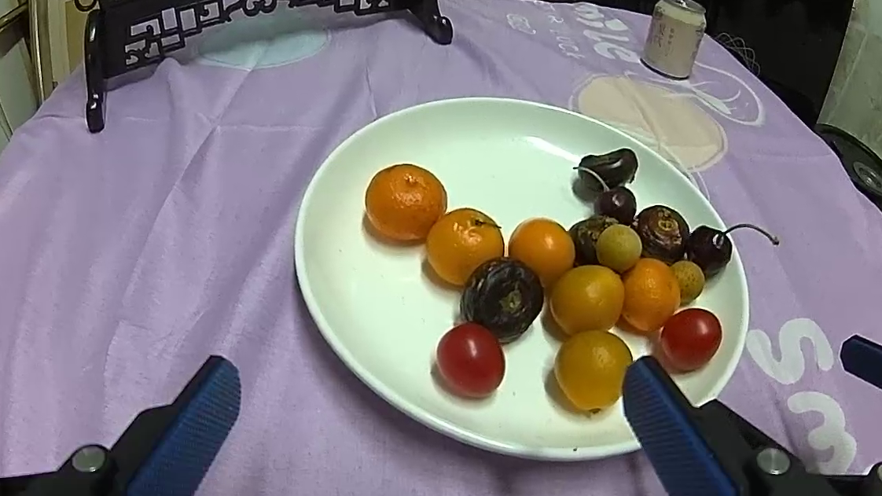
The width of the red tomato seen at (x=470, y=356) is 0.03 m.
